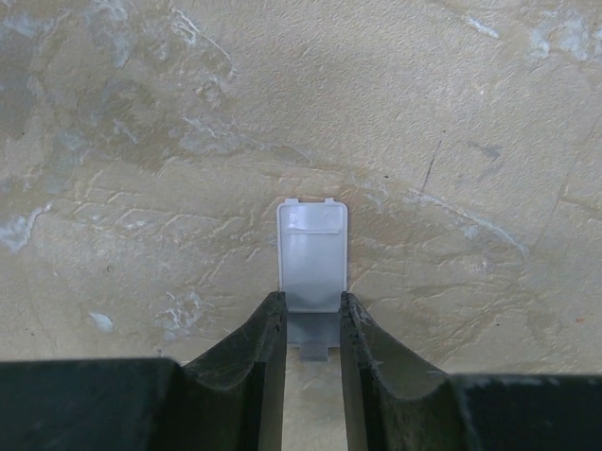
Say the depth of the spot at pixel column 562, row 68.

Approximately 12.5 cm

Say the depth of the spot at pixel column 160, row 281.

Approximately 15.5 cm

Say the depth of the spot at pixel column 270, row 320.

Approximately 11.1 cm

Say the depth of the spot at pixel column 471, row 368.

Approximately 15.6 cm

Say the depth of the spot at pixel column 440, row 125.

Approximately 13.2 cm

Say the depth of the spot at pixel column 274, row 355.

Approximately 10.3 cm

